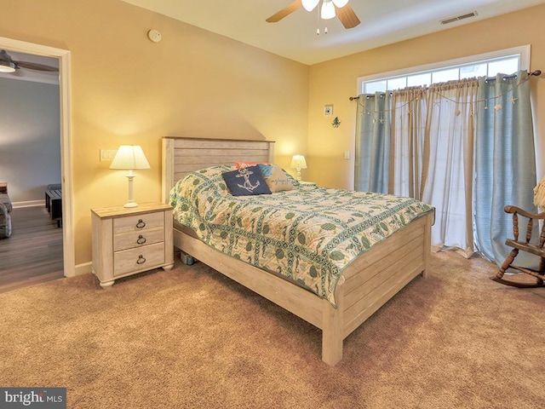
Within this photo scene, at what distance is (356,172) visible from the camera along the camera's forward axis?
4.35 m

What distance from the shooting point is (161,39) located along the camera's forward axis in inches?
124

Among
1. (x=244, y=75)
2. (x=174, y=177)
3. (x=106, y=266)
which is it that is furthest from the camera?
(x=244, y=75)

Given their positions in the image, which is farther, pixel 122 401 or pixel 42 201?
pixel 42 201

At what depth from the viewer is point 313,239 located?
5.84ft

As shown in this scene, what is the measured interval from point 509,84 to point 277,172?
8.25 feet

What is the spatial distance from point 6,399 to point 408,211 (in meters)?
2.74

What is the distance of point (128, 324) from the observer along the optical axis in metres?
2.07

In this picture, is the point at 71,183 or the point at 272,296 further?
the point at 71,183

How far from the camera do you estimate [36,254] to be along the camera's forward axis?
336cm

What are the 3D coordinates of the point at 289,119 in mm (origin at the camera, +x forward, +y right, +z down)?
(4668, 254, -1298)

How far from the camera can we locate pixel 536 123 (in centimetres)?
302

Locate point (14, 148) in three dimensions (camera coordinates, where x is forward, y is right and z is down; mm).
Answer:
(6191, -5235, -1133)

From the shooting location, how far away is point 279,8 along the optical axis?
117 inches

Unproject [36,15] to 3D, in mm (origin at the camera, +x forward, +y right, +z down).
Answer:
(2463, -1910, -1525)

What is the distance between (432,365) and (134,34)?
363 centimetres

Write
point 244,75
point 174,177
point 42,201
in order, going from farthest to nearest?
point 42,201 → point 244,75 → point 174,177

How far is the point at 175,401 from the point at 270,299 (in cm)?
86

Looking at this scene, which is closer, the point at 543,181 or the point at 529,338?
the point at 529,338

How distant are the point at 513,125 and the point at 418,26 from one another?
1.48 m

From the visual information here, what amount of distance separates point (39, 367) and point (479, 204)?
401 cm

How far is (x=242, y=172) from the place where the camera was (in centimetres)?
310

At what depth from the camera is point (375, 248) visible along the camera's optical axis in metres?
2.04
